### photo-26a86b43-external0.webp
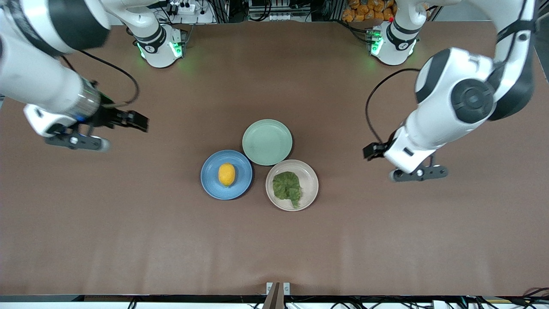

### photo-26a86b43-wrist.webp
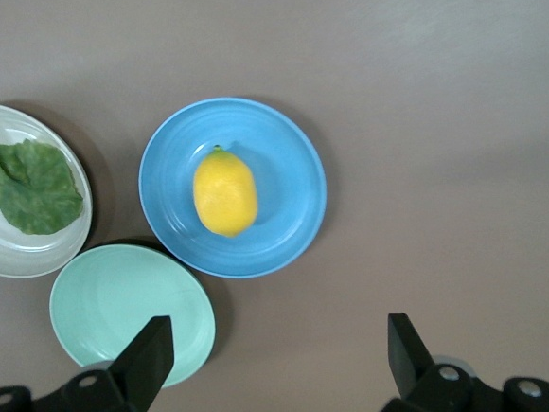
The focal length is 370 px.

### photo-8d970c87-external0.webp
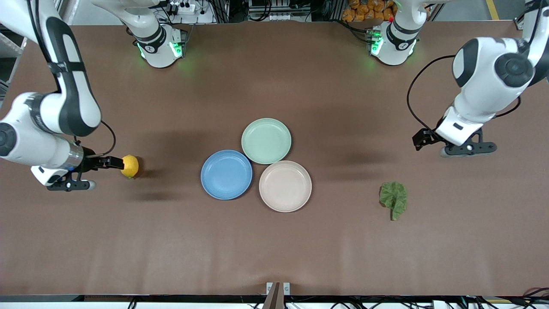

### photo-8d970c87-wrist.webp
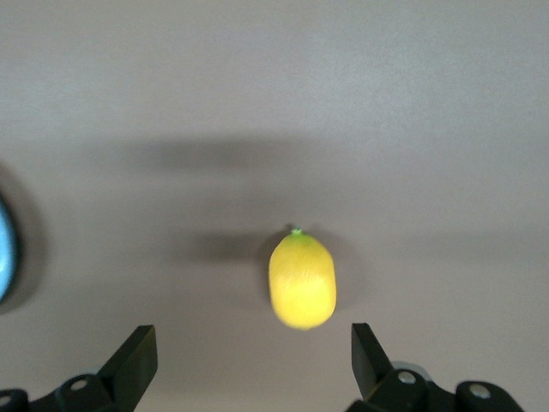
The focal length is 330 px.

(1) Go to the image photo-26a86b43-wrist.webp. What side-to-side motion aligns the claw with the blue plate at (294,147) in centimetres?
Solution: Right 0.2 centimeters.
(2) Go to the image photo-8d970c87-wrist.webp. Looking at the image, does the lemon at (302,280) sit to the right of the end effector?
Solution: Yes.
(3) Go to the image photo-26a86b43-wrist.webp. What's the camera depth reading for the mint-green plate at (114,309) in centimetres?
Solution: 43.9 centimeters.
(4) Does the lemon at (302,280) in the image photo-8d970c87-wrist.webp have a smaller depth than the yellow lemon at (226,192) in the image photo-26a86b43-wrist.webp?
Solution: Yes.
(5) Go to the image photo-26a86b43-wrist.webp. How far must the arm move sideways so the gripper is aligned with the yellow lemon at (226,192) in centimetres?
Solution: Left 6.0 centimeters.
